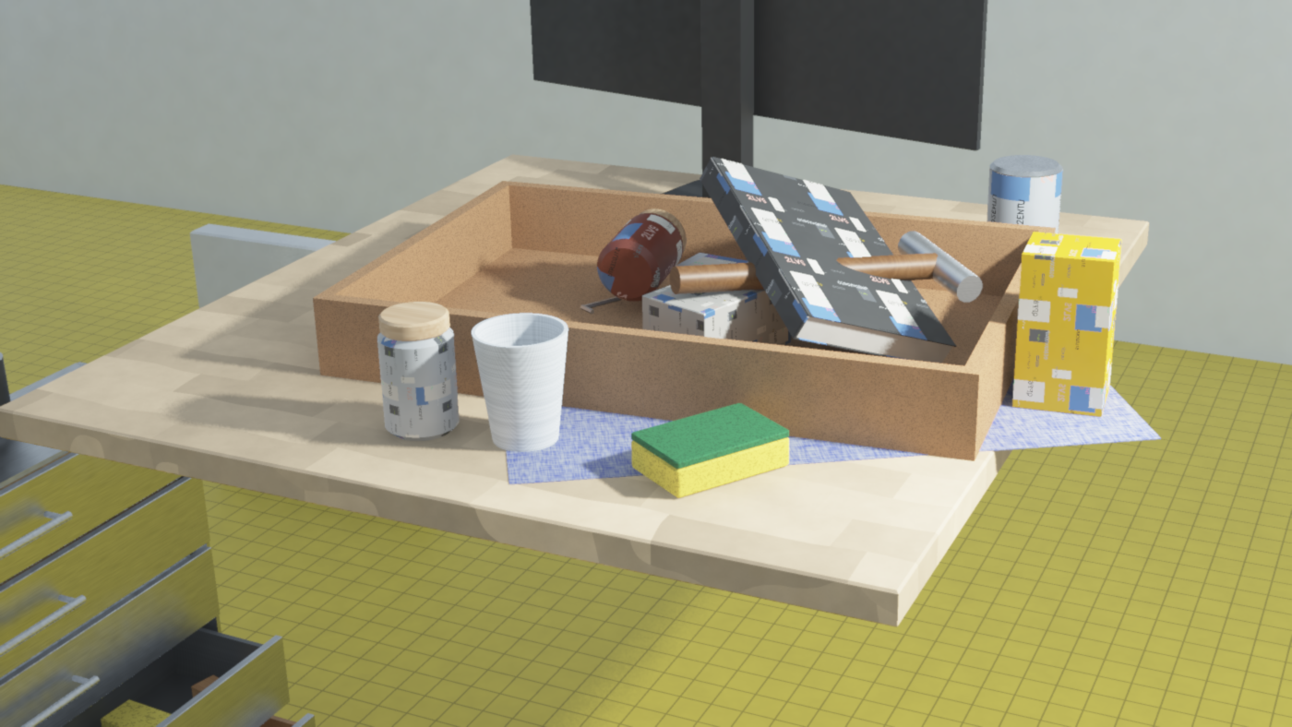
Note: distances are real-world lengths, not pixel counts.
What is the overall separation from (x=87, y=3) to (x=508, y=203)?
388.5cm

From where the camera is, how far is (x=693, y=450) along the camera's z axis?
132.9cm

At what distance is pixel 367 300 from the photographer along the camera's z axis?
1540 millimetres

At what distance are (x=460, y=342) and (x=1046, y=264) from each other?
0.505 metres

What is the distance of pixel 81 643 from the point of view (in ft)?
7.555

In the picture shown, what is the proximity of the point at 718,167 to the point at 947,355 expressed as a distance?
0.275 meters

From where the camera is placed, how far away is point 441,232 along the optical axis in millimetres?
1741

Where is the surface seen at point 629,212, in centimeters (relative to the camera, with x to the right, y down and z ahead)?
(-1.7, -16.1, 183.7)

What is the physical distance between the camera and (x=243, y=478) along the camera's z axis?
4.654 feet

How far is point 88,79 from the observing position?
17.769ft

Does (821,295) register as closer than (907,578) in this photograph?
No

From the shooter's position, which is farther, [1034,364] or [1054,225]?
[1054,225]

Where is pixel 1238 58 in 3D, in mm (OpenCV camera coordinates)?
(1323, -682, 3846)

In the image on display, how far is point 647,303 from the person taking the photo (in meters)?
1.536

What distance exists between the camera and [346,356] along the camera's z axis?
5.113 ft

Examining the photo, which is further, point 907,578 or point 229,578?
point 229,578

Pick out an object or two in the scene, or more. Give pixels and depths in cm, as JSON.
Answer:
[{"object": "cup", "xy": [522, 377], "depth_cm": 137.6}, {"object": "box", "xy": [1066, 323], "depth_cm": 142.7}]

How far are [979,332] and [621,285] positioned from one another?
1.138ft
